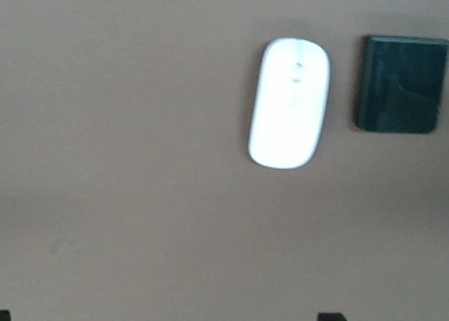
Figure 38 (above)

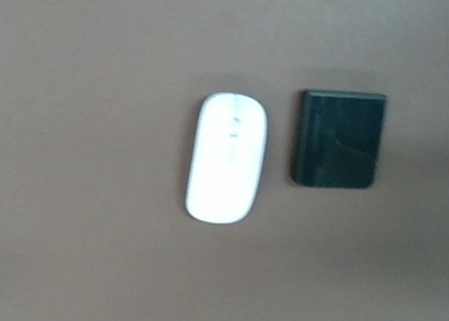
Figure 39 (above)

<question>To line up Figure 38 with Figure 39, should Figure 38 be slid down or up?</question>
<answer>Down.</answer>
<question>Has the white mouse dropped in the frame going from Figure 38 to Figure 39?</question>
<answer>Yes.</answer>
